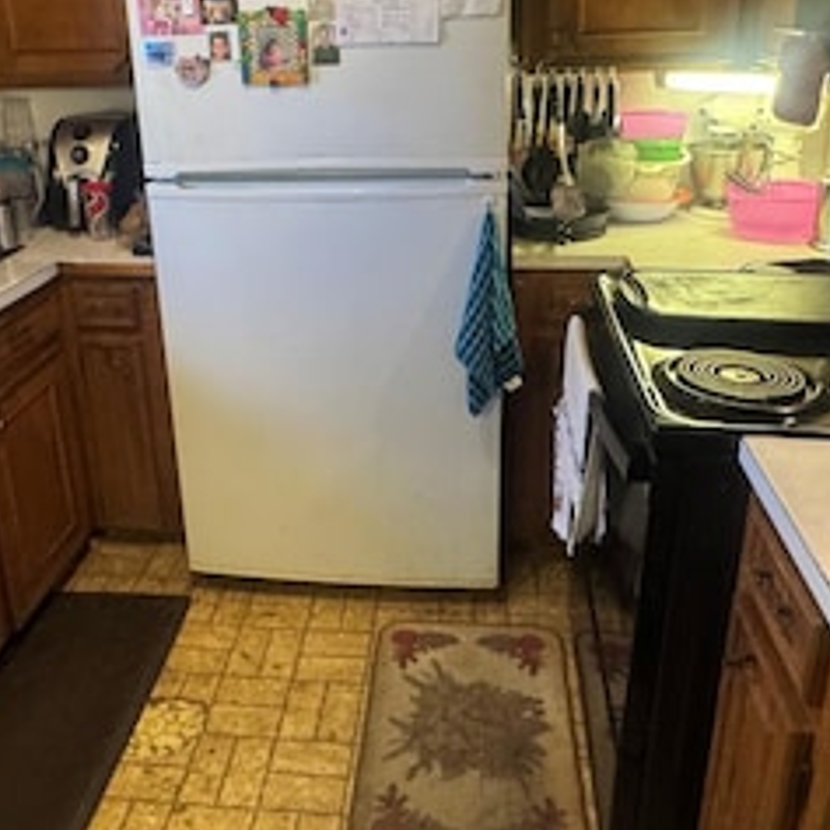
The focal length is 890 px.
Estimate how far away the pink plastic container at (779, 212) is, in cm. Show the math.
Edge pixels: (726, 212), (819, 212)
Physical span ≈ 23.8 cm
Span in pixels = 819 - 726 = 93 px
Distance from the camera = focal length × physical span / span in pixels = 890 × 23.8 / 93 = 227.8 cm
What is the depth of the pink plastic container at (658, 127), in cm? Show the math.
Edge pixels: (619, 125), (688, 125)
Physical span ≈ 20.3 cm
Span in pixels = 688 - 619 = 69 px
Distance from the camera = focal length × physical span / span in pixels = 890 × 20.3 / 69 = 261.8 cm
